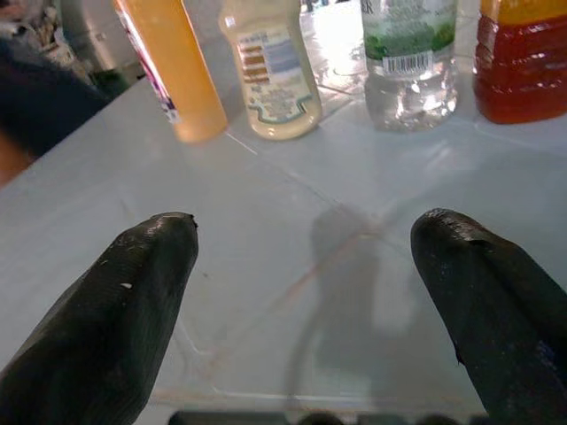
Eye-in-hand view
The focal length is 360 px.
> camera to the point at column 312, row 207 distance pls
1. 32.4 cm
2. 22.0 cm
2
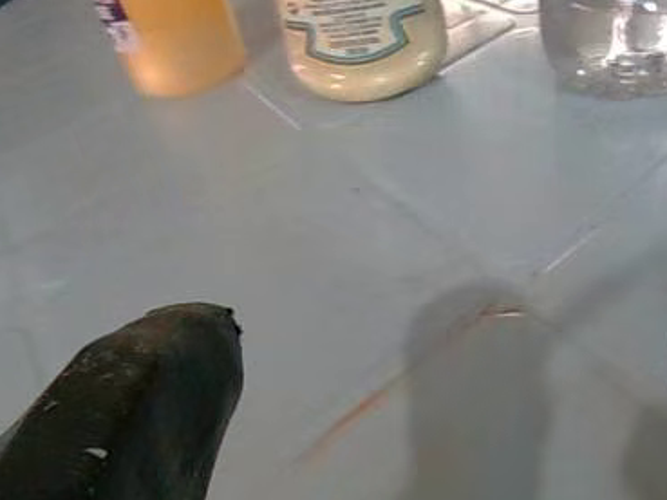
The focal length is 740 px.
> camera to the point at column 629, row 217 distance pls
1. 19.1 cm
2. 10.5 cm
1
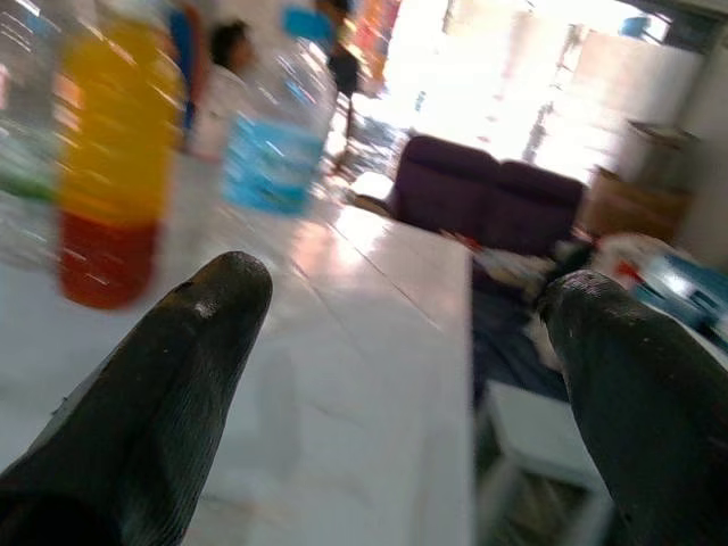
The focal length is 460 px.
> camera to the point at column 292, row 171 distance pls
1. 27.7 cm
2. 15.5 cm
1
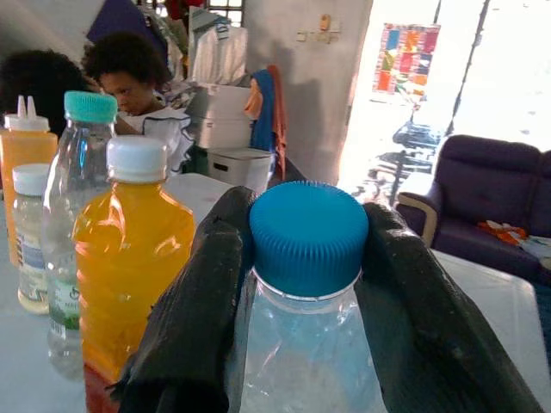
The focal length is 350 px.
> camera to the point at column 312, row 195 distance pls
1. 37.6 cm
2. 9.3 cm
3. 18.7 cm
2
